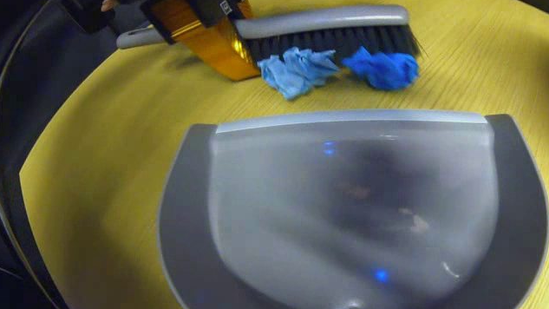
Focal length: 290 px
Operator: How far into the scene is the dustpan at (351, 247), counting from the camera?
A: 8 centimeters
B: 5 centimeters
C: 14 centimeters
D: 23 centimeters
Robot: C
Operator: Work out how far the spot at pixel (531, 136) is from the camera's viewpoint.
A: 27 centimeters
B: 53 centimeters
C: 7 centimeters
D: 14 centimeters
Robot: D
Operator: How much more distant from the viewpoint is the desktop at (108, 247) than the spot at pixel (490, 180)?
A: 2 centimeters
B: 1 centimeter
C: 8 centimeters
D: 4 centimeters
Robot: C
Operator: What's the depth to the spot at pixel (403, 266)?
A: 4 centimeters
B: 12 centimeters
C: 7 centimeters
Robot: B
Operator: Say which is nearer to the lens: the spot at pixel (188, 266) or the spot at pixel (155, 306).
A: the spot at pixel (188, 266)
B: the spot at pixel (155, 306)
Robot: A
